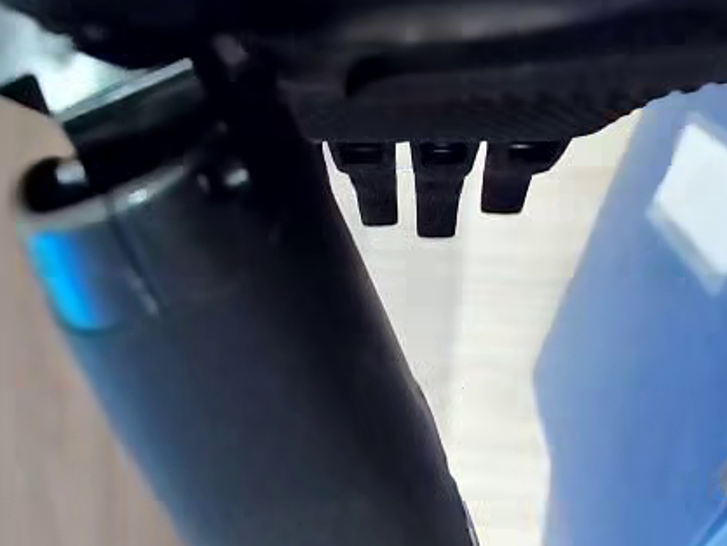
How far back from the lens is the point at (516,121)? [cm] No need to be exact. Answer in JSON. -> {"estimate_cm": 7}
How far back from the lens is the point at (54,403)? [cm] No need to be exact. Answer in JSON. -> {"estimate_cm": 31}
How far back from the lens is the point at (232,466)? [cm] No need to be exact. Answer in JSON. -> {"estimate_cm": 6}
